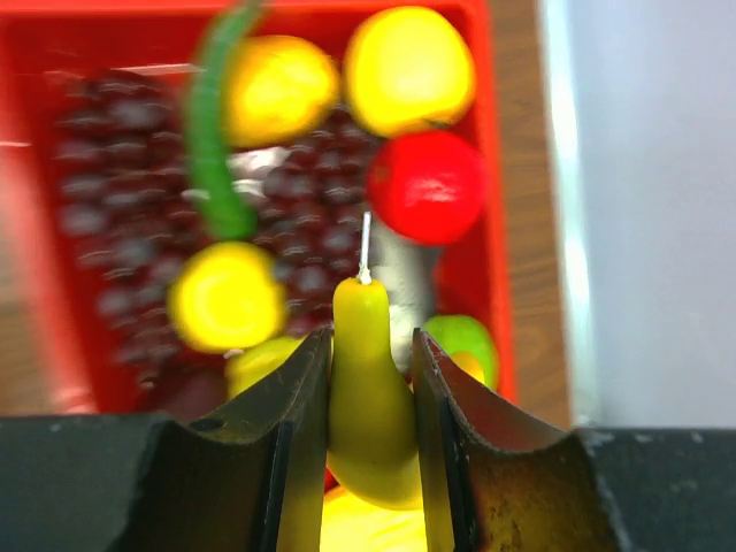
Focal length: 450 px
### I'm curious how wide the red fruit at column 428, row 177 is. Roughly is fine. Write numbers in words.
three inches

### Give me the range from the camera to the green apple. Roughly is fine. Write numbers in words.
thirteen inches

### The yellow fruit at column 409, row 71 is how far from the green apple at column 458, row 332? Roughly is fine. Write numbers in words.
seven inches

